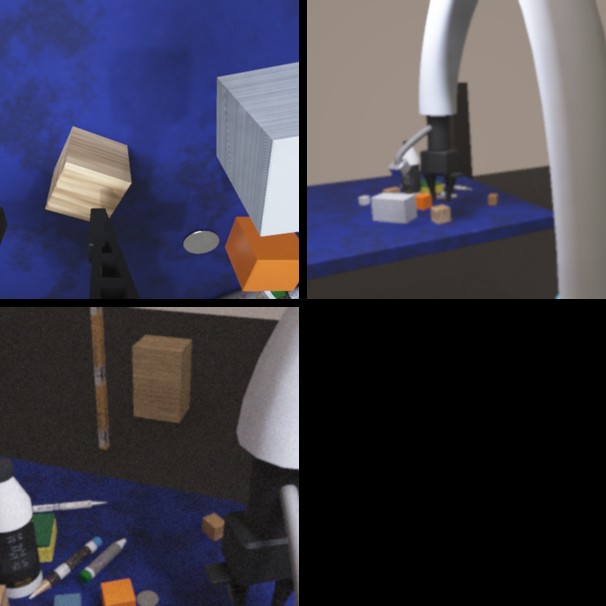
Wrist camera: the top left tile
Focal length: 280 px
How far forward is the marker at column 248, row 297, measured from the fingertips along where the gripper points?
42 millimeters.

Q: how far are the fingertips from the coin at column 201, row 241?
I estimate 134 millimeters.

If you want to line up with the marker at column 248, row 297, is it a left or a right move?
That's right.

How far to the left or right of where the gripper is pointing is the cube at column 89, row 175?
Maybe 15 millimeters to the right.

